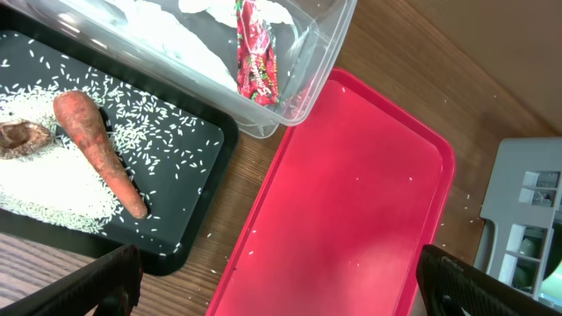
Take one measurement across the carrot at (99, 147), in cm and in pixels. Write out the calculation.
Physical size: about 14.4 cm
Edges: (63, 93), (145, 216)
Size in pixels = sqrt((145 - 63)^2 + (216 - 93)^2) = 148 px
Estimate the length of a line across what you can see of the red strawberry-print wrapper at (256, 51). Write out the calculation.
Physical size: about 4.6 cm
Edges: (238, 53), (274, 51)
Size in pixels = sqrt((274 - 238)^2 + (53 - 51)^2) = 36 px
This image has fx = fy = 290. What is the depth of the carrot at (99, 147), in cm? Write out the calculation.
Distance from the camera = focal length * physical size / size in pixels = 290 * 14.4 / 148 = 28.2 cm
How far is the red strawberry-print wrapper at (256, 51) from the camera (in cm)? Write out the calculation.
Distance from the camera = focal length * physical size / size in pixels = 290 * 4.6 / 36 = 37.1 cm
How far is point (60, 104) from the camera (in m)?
0.268
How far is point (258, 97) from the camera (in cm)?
36.3
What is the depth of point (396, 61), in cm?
46.0
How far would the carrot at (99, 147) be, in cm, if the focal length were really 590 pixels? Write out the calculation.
Distance from the camera = focal length * physical size / size in pixels = 590 * 14.4 / 148 = 57.4 cm
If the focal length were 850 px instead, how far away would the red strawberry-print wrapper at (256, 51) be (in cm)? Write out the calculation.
Distance from the camera = focal length * physical size / size in pixels = 850 * 4.6 / 36 = 108.6 cm
